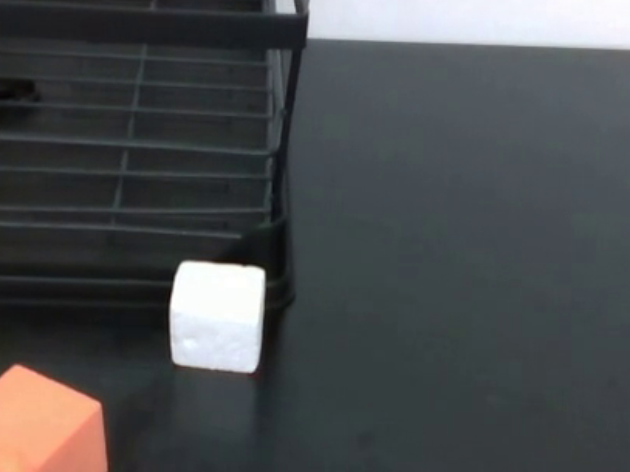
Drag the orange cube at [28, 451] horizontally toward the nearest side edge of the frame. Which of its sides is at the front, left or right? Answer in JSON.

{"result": "left"}

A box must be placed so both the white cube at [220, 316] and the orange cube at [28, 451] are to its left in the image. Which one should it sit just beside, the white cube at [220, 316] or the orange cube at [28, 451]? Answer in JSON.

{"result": "the white cube"}

